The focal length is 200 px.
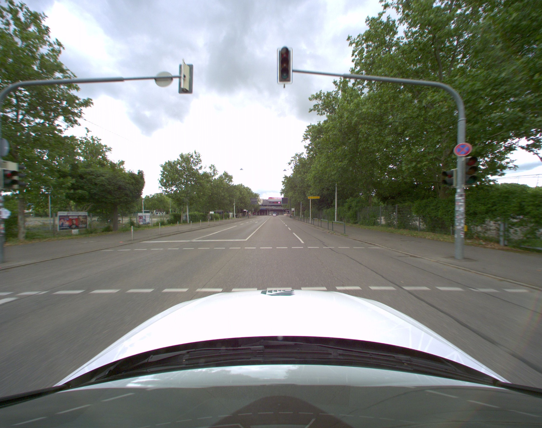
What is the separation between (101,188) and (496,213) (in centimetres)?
2221

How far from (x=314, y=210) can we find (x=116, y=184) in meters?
40.6

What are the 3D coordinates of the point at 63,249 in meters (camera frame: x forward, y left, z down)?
(8.96, 9.34, 1.58)

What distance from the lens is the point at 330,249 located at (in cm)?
856

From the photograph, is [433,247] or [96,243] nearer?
[433,247]

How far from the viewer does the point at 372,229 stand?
56.9ft

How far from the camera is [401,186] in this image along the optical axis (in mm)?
27991

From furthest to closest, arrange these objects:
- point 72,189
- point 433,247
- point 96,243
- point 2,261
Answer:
1. point 72,189
2. point 96,243
3. point 433,247
4. point 2,261

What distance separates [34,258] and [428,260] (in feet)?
45.3

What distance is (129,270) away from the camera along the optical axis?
5673 millimetres

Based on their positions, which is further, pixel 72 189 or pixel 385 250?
pixel 72 189

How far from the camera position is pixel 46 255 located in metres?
7.75

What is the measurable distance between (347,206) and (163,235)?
20771mm

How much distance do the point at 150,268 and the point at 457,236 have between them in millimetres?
14322

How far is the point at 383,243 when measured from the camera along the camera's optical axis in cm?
994

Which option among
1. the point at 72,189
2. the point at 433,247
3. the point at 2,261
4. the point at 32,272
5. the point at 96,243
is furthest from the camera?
the point at 72,189

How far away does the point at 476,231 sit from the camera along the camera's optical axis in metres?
10.1

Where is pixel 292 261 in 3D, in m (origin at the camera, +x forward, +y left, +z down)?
(6.45, -0.55, 1.54)

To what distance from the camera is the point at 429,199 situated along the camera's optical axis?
12.9 m

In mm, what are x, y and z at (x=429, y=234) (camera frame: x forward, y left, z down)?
(12229, -9336, 1285)

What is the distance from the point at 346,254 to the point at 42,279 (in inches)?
344

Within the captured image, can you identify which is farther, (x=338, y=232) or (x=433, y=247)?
(x=338, y=232)

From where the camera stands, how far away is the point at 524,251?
7591 millimetres
